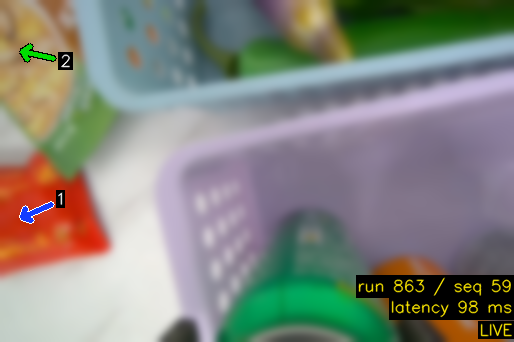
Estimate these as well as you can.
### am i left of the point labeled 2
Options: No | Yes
No

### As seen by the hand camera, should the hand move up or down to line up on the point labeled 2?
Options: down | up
up

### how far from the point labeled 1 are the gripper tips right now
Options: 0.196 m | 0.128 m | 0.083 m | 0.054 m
0.196 m

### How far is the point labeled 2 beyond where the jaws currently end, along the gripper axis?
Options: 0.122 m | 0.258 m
0.122 m

